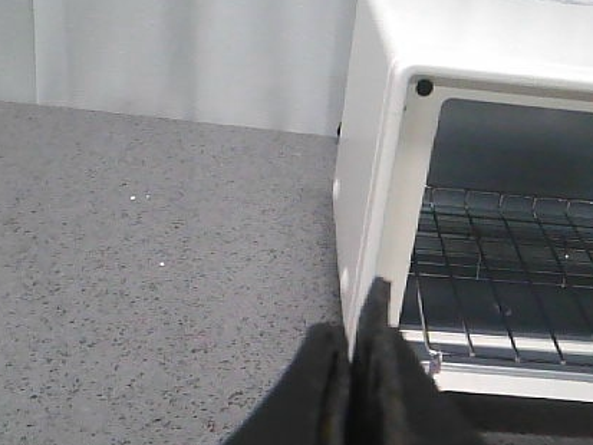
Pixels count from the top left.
If I'm looking through this camera, how far away is the counter at <89, 263>? Use a full sentence.
In camera coordinates, the counter at <89, 263> has a depth of 0.506 m.
If I'm looking through this camera, how far away is the spot at <226, 55>? Use a full sentence.
The distance between the lens and the spot at <226, 55> is 0.718 m.
I'd like to know how much farther the spot at <89, 386> is than the spot at <323, 388> from where the camera is. Use a full sentence.
Subtracting the depth of the spot at <323, 388> from that of the spot at <89, 386> gives 0.306 m.
What's the length of the vector from the counter at <89, 263> to the spot at <226, 55>? Use a full sentence.
The distance from the counter at <89, 263> to the spot at <226, 55> is 0.298 m.
The spot at <16, 283> is how far from the camera? Use a full sentence.
Judging by eye, the spot at <16, 283> is 0.479 m from the camera.
which is nearer, the spot at <391, 122> or the spot at <579, 230>
Use a full sentence.
The nearer to the camera, of the spot at <391, 122> and the spot at <579, 230>, is the spot at <391, 122>.
Please tell me the depth of the spot at <207, 313> as seen from the camera. Use a full sentence.
The distance from the camera to the spot at <207, 313> is 0.466 m.
